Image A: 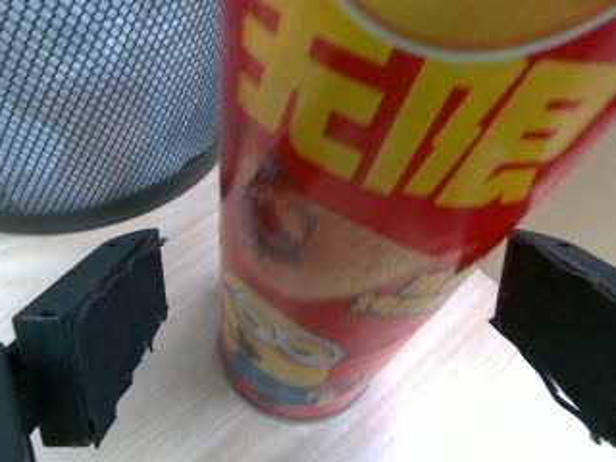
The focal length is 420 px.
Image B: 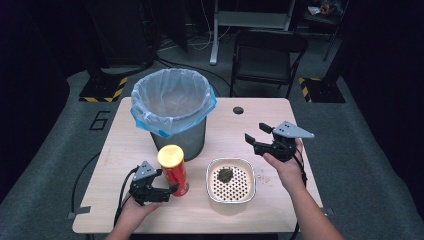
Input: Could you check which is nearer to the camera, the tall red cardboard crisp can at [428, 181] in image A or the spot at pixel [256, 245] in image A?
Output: the tall red cardboard crisp can at [428, 181] in image A
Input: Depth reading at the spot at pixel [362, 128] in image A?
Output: 2.0 inches
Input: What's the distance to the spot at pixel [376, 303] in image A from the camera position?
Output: 3.2 inches
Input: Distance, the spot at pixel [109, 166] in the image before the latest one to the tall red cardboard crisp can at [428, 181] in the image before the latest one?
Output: 6.1 inches
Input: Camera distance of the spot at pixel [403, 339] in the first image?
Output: 4.1 inches
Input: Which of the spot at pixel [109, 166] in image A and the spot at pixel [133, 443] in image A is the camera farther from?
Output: the spot at pixel [109, 166] in image A
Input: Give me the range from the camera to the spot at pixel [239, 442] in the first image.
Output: 6.1 inches
